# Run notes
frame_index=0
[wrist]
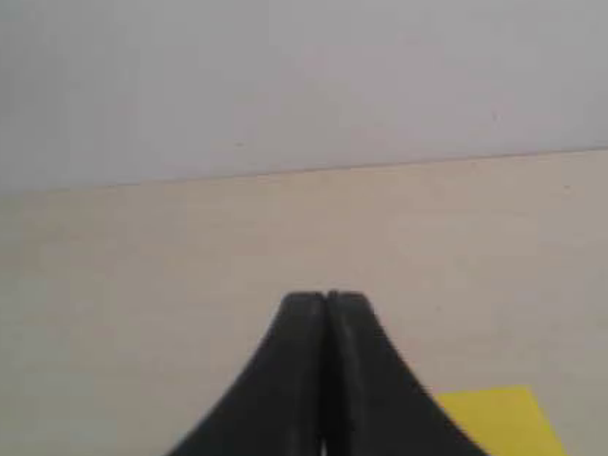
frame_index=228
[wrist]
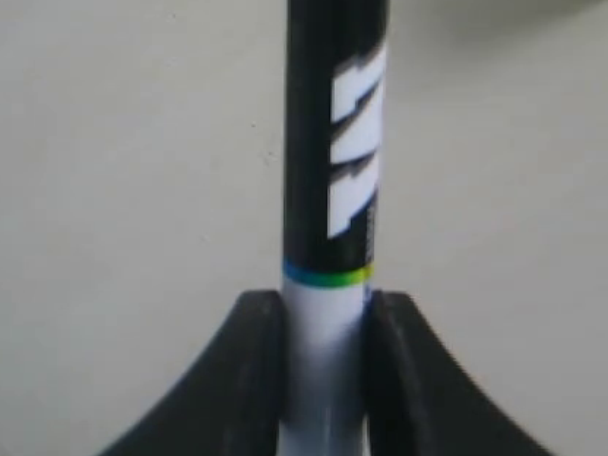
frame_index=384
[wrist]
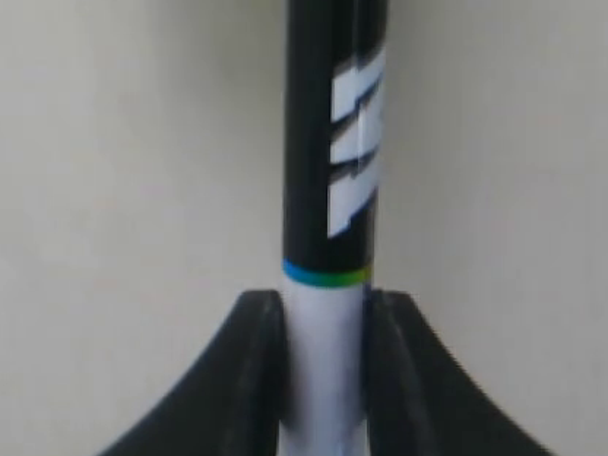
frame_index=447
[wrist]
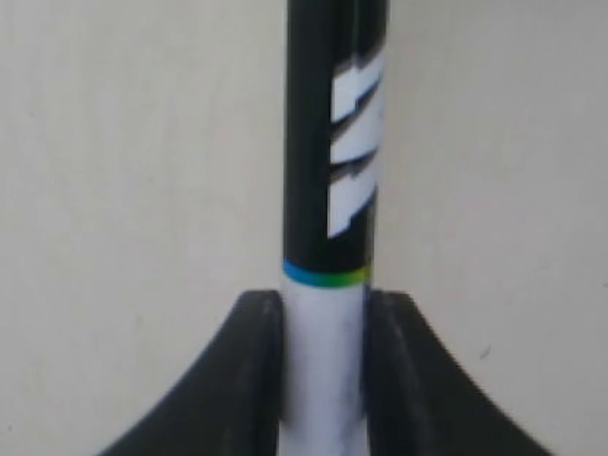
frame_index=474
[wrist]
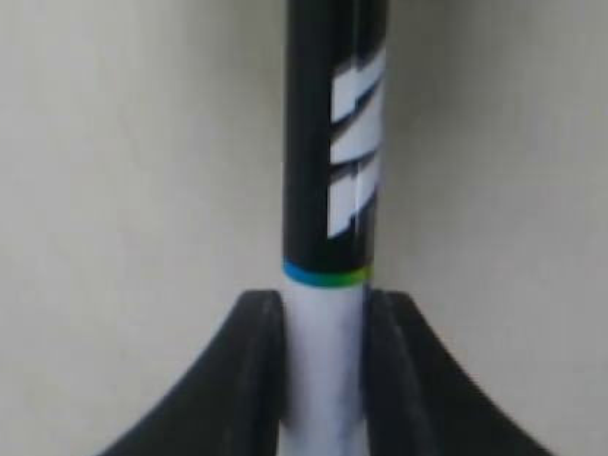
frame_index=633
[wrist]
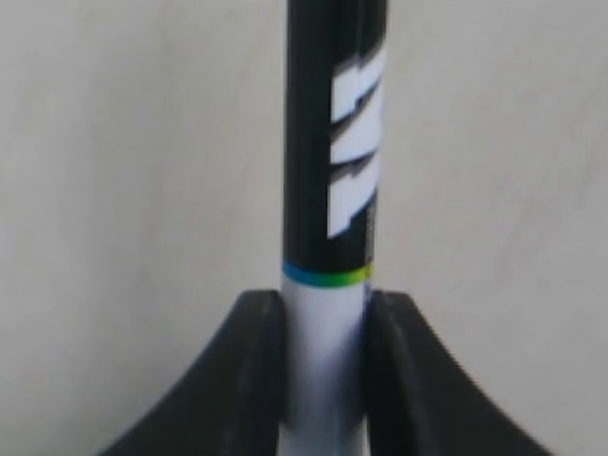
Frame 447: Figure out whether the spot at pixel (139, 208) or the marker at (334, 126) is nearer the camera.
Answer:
the marker at (334, 126)
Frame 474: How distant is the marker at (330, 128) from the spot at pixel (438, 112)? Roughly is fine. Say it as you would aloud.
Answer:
thirty-seven millimetres
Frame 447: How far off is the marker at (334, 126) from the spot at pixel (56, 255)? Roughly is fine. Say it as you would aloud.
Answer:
one hundred eight millimetres
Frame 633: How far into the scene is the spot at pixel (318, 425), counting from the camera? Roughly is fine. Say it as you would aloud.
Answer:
one hundred sixteen millimetres
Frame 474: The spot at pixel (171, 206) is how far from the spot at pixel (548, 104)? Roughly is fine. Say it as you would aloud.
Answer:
seventy-eight millimetres
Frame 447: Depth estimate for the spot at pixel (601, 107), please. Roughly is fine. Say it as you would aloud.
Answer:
one hundred thirty-four millimetres
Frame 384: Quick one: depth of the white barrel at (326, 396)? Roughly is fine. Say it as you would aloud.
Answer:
one hundred thirteen millimetres
